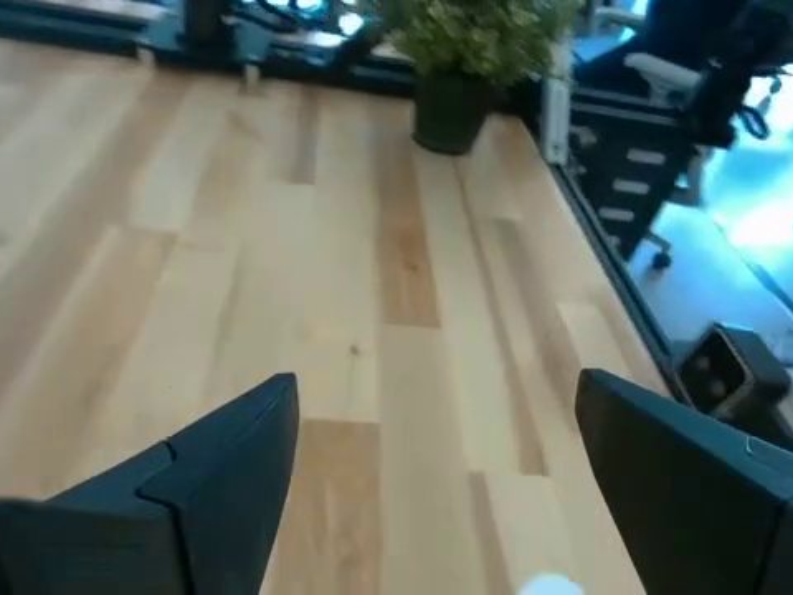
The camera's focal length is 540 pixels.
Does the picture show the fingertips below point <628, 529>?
no
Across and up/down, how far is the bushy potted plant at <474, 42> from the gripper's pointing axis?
52 mm right / 102 mm up
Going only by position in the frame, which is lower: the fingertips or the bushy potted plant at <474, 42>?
the fingertips
